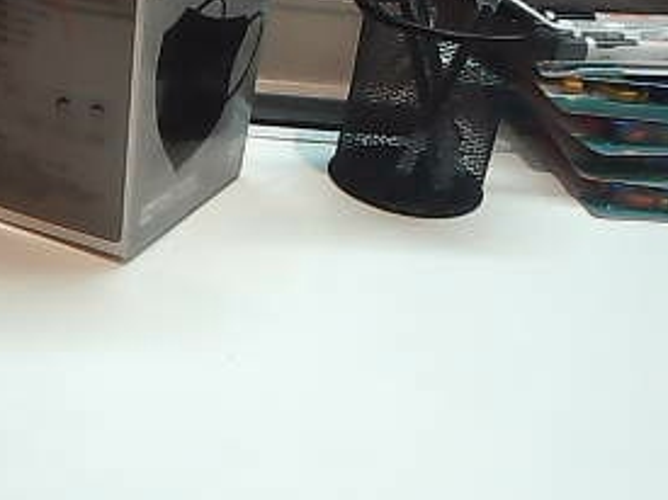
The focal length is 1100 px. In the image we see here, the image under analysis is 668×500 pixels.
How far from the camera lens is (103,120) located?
44.7cm

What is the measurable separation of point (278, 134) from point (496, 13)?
0.458 ft

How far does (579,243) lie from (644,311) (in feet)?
0.20

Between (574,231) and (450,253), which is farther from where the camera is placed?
(574,231)

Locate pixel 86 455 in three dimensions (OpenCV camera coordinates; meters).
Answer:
(-0.082, 0.068, 0.362)

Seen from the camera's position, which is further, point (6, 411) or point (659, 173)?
point (659, 173)

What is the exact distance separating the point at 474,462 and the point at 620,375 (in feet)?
0.33

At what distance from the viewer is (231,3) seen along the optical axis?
0.49m

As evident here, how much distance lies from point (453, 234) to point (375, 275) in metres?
0.07

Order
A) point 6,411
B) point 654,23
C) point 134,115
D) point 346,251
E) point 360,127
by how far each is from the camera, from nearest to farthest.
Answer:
point 6,411 < point 134,115 < point 346,251 < point 360,127 < point 654,23

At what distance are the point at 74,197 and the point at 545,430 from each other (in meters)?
0.21

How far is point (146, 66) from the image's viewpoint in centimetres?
43.9

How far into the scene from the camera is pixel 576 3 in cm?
69.8

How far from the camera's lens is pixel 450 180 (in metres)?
0.57

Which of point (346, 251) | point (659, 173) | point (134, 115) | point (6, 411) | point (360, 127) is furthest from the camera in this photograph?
point (659, 173)

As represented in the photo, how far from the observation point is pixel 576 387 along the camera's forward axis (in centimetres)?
45.6

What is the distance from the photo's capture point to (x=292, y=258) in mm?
507

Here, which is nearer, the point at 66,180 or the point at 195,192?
the point at 66,180

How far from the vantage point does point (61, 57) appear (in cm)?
44.0

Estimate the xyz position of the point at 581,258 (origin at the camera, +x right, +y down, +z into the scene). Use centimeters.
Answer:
(12.0, 0.3, 55.9)

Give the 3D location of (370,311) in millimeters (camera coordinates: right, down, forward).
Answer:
(15, 26, 477)

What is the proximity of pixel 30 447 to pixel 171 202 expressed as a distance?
167 mm

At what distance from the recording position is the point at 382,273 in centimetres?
51.0
